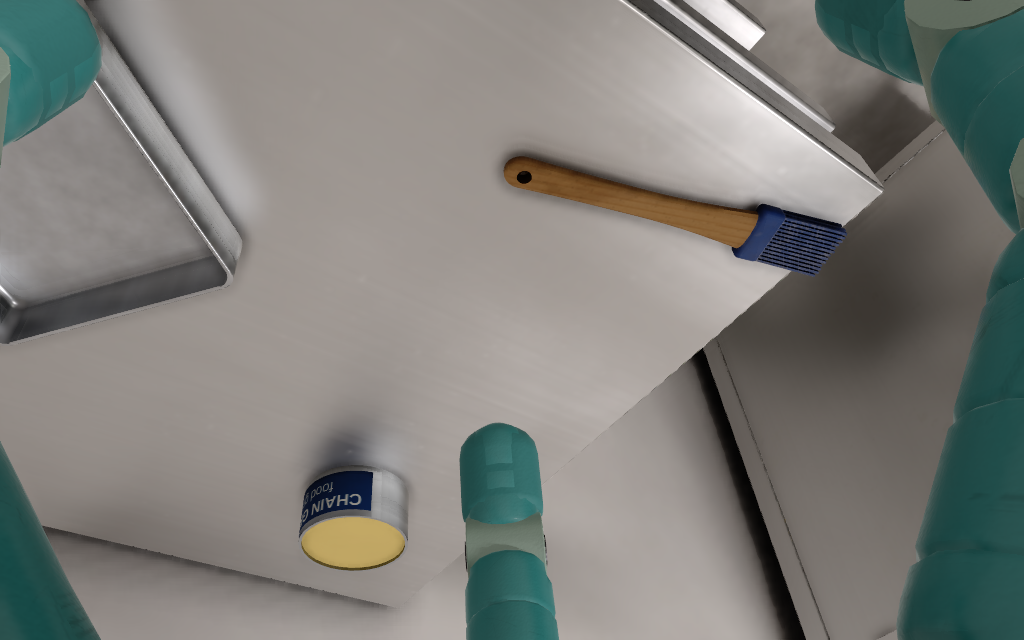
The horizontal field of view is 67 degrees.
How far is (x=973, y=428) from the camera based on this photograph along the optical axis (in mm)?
60

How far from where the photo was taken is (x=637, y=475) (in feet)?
3.829

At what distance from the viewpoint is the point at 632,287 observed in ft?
1.613

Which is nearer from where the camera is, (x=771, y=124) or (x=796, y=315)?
(x=771, y=124)

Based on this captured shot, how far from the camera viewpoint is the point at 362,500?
1.887 feet

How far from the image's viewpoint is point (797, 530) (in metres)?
1.172

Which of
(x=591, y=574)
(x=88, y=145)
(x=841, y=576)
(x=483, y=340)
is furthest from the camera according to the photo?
(x=841, y=576)

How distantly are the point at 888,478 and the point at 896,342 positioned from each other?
0.672ft

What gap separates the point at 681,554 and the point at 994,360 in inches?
43.89

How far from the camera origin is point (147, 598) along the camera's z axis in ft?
2.121

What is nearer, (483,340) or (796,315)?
(483,340)

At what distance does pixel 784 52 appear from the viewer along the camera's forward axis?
4.351 feet

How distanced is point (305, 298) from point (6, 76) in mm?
395

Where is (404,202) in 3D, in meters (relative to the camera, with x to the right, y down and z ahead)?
(-0.060, -0.065, 0.434)

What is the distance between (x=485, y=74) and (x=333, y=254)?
0.142m

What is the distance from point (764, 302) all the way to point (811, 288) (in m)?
0.100

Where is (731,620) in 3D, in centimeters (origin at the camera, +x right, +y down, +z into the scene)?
(30.4, 41.7, 107.9)

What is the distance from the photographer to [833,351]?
4.071 feet

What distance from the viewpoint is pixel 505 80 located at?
1.272 ft

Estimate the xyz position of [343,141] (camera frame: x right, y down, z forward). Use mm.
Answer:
(-88, -93, 404)

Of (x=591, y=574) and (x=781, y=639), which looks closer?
(x=591, y=574)

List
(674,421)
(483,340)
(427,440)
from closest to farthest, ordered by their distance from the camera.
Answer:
(483,340)
(427,440)
(674,421)

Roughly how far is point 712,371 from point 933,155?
0.511m
